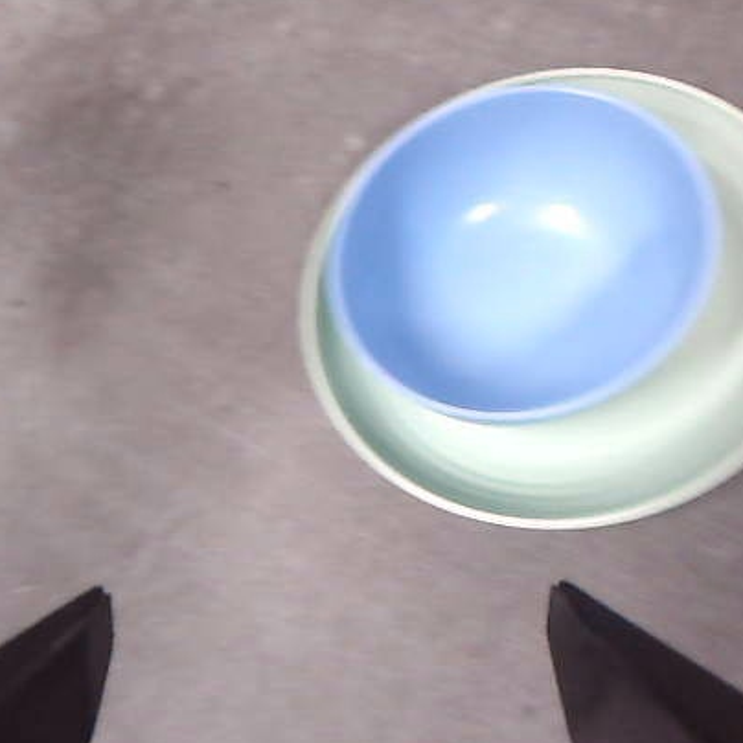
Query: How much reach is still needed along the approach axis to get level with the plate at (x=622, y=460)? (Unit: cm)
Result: about 18.6cm
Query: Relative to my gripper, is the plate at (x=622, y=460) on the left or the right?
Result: right
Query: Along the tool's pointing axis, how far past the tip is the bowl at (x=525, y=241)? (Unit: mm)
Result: about 268mm
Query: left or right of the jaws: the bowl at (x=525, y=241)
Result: right
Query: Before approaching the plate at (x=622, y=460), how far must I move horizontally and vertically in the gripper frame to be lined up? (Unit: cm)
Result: right: 11.2cm, down: 6.0cm
